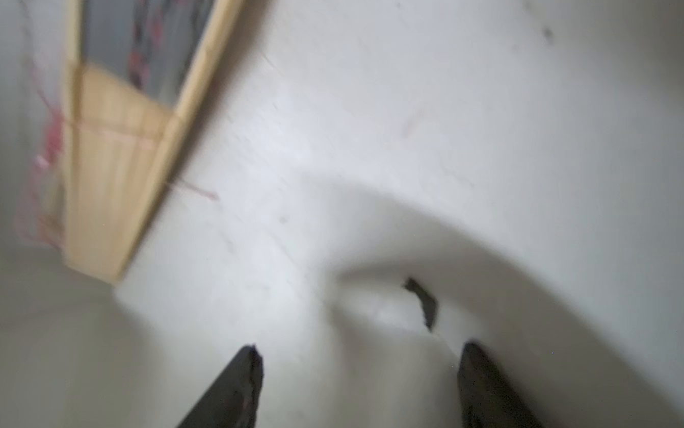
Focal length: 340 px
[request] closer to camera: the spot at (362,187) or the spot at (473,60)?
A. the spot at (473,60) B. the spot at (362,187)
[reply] A.
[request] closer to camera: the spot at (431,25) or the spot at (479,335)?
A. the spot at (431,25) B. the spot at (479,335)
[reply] A.
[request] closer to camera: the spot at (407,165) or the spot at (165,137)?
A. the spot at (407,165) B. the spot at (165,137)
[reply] A.
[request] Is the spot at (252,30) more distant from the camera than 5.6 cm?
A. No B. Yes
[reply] B.
